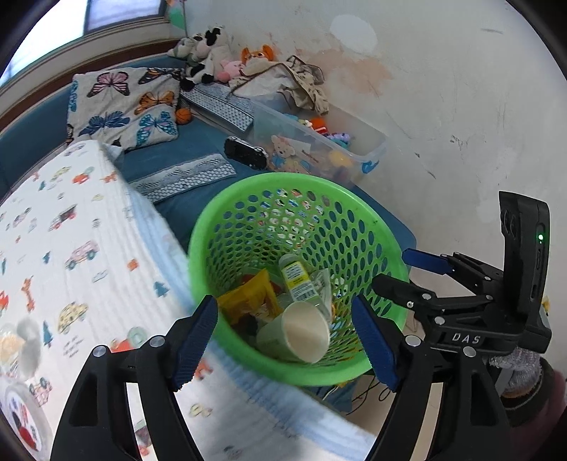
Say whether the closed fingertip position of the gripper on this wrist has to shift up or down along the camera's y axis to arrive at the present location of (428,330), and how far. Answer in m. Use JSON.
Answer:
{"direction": "down", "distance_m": 0.021}

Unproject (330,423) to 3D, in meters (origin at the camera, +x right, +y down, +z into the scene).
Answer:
(0.042, 0.164, 0.142)

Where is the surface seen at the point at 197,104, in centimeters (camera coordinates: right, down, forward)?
(-42.4, -67.9, 86.5)

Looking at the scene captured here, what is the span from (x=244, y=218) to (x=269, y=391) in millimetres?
227

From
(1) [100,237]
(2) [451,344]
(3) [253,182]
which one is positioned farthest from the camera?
(3) [253,182]

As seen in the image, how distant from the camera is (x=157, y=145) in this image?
0.77 meters

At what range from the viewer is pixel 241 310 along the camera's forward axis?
0.31 metres

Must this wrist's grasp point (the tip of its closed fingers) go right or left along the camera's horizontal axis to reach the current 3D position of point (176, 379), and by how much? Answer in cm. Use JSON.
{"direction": "left", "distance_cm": 3.7}

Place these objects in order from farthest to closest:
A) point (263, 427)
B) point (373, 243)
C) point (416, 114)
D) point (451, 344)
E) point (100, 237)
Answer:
1. point (416, 114)
2. point (373, 243)
3. point (100, 237)
4. point (263, 427)
5. point (451, 344)

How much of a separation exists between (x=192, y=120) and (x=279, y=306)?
1.06 metres

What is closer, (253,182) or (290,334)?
(290,334)

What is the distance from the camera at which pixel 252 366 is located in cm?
16.1

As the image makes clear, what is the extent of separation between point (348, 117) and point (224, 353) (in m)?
0.85

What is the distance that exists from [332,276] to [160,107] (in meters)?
1.03

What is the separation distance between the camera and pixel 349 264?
1.184 ft

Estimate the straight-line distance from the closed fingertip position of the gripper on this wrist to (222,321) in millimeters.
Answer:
77

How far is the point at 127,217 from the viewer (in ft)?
0.70

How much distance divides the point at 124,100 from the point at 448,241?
152.5 centimetres

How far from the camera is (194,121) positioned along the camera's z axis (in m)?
0.94

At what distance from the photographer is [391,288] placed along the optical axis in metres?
0.15

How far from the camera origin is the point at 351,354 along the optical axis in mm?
213

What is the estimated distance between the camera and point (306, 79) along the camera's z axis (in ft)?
2.14

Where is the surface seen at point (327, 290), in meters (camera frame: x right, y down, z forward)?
(0.076, 0.084, 0.356)

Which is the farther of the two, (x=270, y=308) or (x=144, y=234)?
(x=270, y=308)

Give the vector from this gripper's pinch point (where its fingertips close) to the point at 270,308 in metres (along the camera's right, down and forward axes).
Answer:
(-0.018, 0.067, 0.190)

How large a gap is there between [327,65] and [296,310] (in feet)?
2.87

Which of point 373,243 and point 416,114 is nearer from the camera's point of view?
point 373,243
